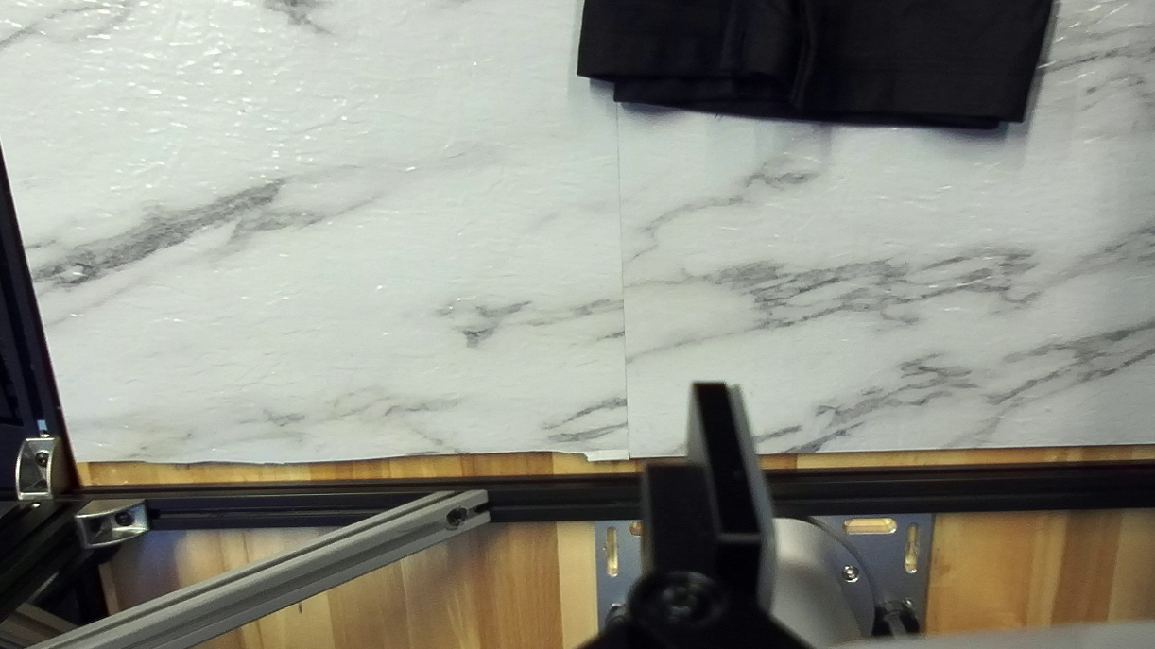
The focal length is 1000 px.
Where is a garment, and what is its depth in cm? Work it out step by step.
Position in the image: (790, 3)
Opposite edges: (585, 8), (1050, 8)
Apparent size = 1050 - 585 = 465 px
Real size ~ 20.8 cm
Distance from the camera = focal length * real size / apparent size = 1000 * 20.8 / 465 = 44.7 cm
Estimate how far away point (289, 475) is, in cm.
55.0
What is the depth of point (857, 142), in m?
0.481
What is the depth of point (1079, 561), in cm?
56.0
